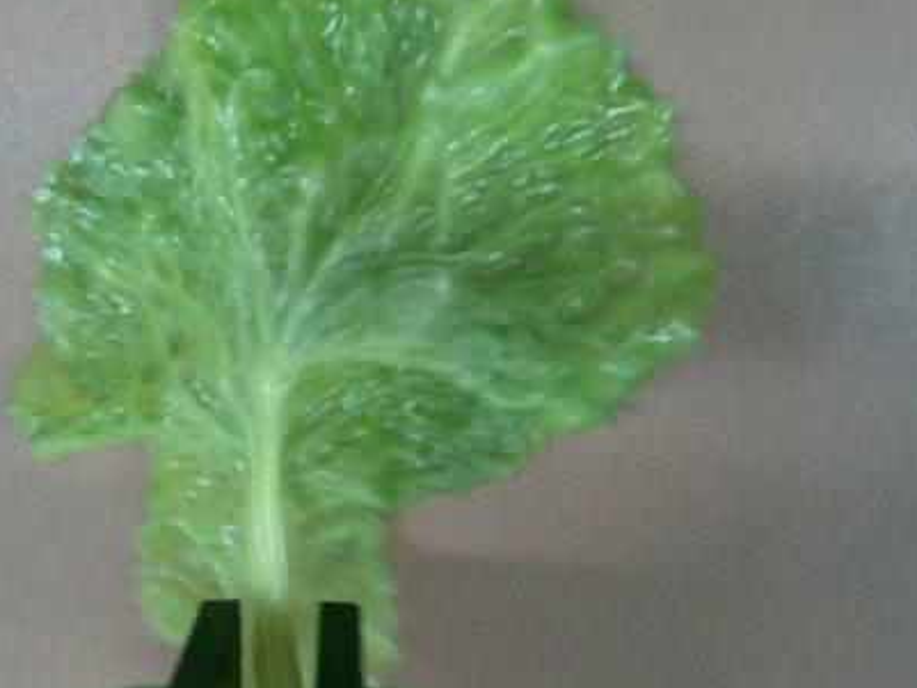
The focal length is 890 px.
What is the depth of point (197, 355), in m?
0.167
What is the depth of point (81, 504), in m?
0.190
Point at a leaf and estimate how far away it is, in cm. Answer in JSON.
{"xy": [362, 286], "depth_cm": 16.1}
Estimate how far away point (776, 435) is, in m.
0.173
